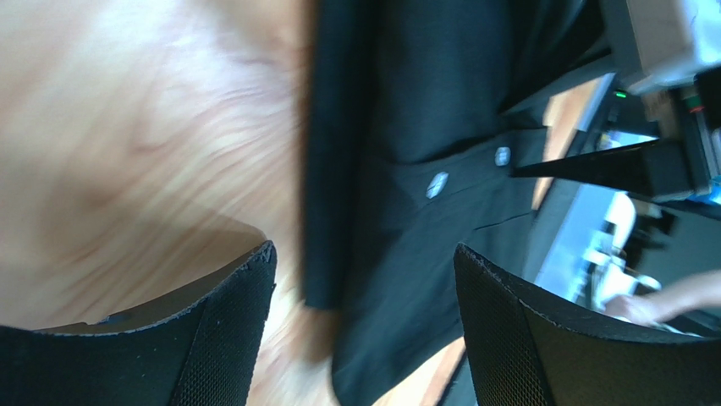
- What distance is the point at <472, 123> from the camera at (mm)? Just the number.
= 207
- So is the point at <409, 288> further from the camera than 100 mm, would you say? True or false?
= true
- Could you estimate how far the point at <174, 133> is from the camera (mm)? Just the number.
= 113
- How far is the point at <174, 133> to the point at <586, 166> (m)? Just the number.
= 0.193
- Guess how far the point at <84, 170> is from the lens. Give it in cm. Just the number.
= 9.9
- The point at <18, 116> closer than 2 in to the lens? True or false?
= false
